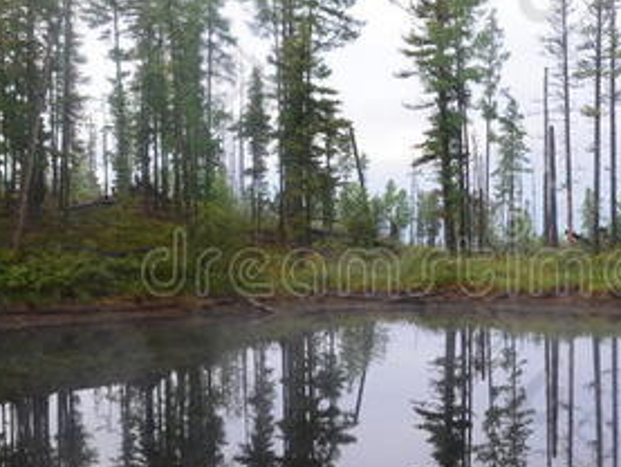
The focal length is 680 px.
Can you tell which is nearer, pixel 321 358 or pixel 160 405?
pixel 160 405

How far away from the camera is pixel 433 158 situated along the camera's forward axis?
36.8 meters

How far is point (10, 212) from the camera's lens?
41.2 m

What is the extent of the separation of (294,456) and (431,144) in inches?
1093

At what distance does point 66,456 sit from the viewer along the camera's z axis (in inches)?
477

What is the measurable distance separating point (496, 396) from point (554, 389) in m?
1.47

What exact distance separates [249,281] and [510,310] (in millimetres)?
12702

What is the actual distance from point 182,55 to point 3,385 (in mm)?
27457

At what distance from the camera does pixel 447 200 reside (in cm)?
3629

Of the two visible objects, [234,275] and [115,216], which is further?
[115,216]

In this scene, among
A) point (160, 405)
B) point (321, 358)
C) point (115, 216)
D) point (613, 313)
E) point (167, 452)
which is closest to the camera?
point (167, 452)

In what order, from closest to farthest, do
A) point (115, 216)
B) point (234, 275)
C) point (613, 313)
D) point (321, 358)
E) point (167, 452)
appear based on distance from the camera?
point (167, 452) < point (321, 358) < point (613, 313) < point (234, 275) < point (115, 216)

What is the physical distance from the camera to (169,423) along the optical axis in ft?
45.9

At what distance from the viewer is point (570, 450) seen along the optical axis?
1064cm

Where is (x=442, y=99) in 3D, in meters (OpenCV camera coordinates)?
(7.18, -7.12, 35.82)

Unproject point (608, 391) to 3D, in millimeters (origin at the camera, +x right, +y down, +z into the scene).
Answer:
(6698, 3548, 14395)

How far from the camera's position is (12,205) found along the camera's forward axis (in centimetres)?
4288

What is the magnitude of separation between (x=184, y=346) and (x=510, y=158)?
46012mm

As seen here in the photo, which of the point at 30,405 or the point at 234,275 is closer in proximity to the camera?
the point at 30,405

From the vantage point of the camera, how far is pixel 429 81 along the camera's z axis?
120 feet

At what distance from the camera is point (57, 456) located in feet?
39.8

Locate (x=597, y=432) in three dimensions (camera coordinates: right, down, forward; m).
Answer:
(5.13, 3.55, 11.47)

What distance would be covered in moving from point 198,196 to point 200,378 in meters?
28.6
